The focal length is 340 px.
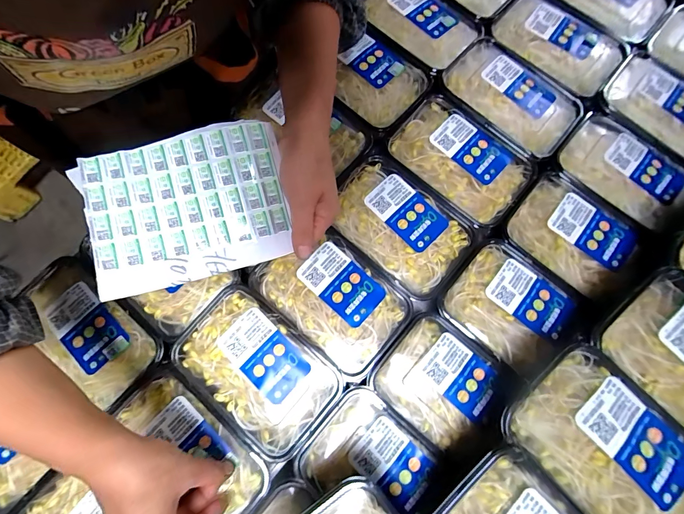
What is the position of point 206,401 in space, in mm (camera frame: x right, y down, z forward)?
(-153, 163, 379)

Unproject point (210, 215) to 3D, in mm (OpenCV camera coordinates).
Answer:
(-130, -41, 331)

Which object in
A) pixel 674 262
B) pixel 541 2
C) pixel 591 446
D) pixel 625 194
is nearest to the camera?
pixel 591 446

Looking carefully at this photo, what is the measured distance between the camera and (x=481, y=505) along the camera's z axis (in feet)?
0.962

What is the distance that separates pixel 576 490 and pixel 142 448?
1.238ft

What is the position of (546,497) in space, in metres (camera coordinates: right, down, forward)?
(0.176, 0.207, 0.290)

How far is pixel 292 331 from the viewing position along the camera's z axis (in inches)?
15.27

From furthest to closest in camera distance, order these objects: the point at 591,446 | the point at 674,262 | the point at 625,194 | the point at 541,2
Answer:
the point at 541,2, the point at 625,194, the point at 674,262, the point at 591,446

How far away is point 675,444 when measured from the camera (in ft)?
0.965

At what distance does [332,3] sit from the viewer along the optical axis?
332mm

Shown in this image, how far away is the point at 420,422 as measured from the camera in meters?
0.375

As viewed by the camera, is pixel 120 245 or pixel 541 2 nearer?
pixel 120 245

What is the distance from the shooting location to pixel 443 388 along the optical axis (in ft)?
1.241

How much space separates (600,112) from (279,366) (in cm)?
53.4

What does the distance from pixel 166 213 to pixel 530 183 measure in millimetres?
435

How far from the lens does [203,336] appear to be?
39.1 centimetres

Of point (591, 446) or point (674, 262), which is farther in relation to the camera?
point (674, 262)

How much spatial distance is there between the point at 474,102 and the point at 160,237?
42.7cm

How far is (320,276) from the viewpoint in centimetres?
40.7

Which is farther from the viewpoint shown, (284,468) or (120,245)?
(284,468)

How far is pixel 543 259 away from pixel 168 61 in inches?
17.29

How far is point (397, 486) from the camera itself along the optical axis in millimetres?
351

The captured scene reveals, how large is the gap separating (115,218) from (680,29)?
84.9 centimetres
